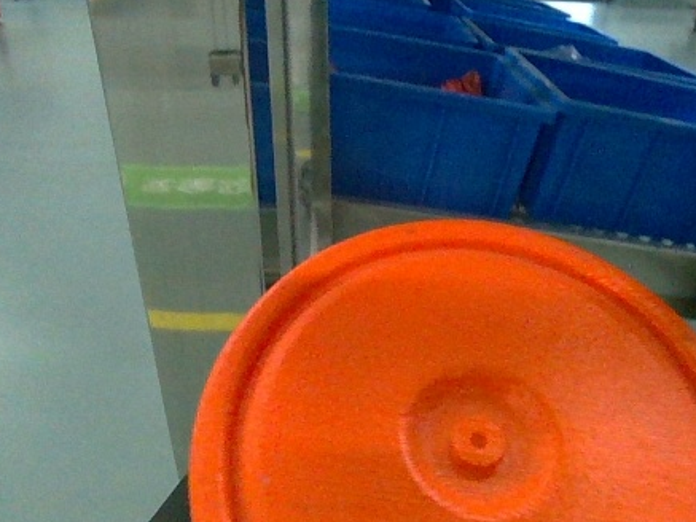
(1) Work out how far the capacitor at pixel column 483, row 447 is from the camera's viewpoint. A rough figure will do.
Solution: 65 mm.
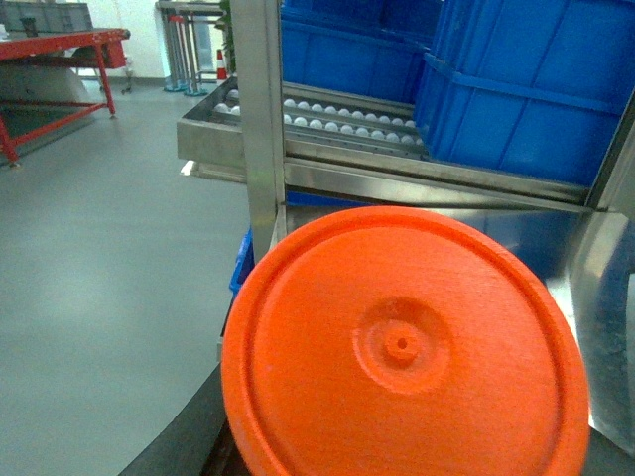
(2) Work out how far the orange round capacitor at pixel column 402, row 348 is from the camera's viewpoint. A rough figure will do.
Solution: 69 mm.
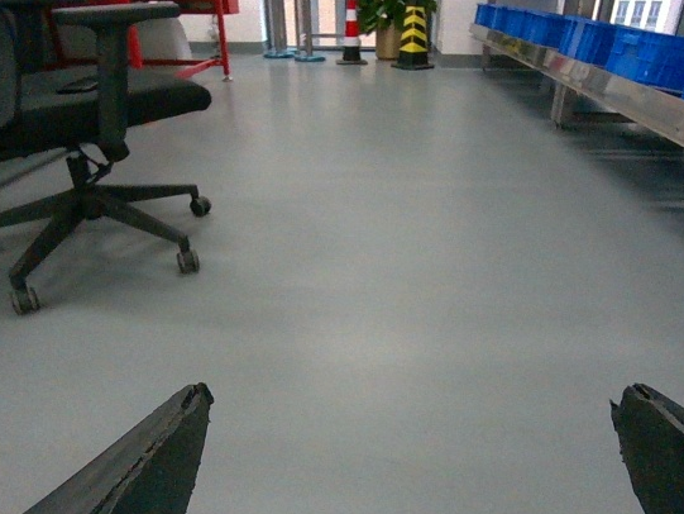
(3) Work out how far pixel column 106, row 101 is from the camera's viewpoint. A rough figure will do.
Solution: 1100 mm.
